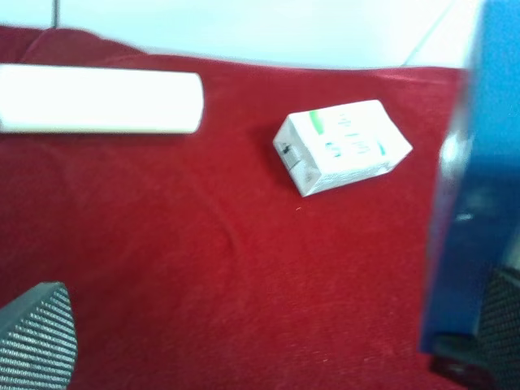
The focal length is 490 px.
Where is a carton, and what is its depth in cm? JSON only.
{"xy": [341, 146], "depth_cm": 43.7}
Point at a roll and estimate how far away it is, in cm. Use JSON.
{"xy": [97, 99], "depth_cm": 37.5}
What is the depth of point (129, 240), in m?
0.36
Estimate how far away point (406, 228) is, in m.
0.47
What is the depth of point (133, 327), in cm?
33.1
